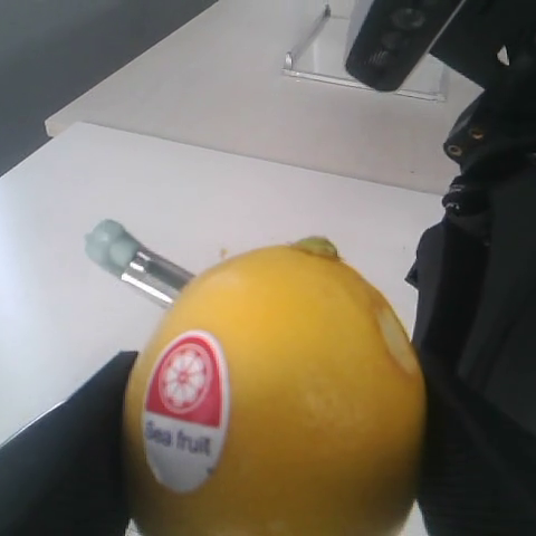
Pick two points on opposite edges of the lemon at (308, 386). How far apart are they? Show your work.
Actual size ≈ 5.2 cm
Edges: (127, 386), (423, 386)
Size in the image = 423 - 127 = 296 px
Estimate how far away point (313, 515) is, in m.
0.083
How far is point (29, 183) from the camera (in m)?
0.550
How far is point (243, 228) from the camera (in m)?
0.492
